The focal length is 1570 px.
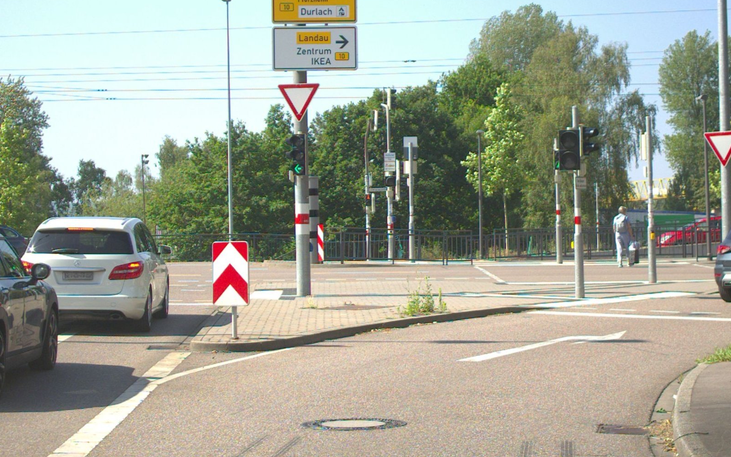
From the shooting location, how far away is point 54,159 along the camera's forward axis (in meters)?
74.2

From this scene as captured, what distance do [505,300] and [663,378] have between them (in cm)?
1310

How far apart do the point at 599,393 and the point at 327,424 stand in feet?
9.70

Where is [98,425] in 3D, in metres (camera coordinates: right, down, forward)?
(-1.99, 1.46, 11.67)

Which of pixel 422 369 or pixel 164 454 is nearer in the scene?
pixel 164 454

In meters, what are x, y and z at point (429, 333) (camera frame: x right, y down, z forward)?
(0.84, 1.37, 20.61)

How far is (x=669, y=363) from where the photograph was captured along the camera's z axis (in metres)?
16.9

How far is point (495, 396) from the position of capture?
44.5 feet

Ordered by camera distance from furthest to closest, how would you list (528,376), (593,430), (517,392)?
(528,376) → (517,392) → (593,430)

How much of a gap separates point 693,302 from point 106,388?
50.8ft

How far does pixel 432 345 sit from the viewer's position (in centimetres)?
1904

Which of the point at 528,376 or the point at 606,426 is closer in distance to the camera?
the point at 606,426

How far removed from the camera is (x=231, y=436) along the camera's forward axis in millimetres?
11093

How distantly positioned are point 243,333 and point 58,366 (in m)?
3.82

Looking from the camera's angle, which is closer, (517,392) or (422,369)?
(517,392)

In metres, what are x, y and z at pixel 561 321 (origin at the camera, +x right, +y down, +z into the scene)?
(2.90, 1.36, 23.22)

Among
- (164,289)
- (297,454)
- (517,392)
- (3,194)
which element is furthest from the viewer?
(3,194)

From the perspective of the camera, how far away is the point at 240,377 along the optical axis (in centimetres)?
1528

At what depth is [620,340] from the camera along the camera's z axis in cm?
1964

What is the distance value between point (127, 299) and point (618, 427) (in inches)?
399

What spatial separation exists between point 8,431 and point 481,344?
344 inches

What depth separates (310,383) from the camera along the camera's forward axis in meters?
14.8

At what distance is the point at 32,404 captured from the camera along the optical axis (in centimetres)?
1314
